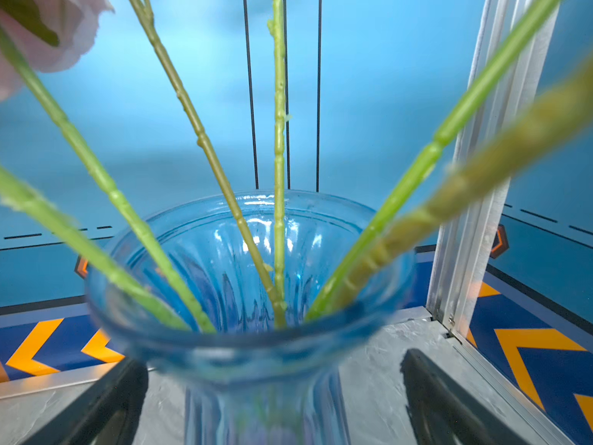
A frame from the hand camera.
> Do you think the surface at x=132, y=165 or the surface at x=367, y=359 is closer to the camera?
Closer: the surface at x=132, y=165
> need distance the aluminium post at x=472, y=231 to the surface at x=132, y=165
Just about 41.2 cm.
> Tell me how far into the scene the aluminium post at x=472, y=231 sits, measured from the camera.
Approximately 35.3 cm.
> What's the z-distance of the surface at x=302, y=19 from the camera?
Approximately 24.5 cm.
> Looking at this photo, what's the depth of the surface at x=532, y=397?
Depth: 32.5 cm.
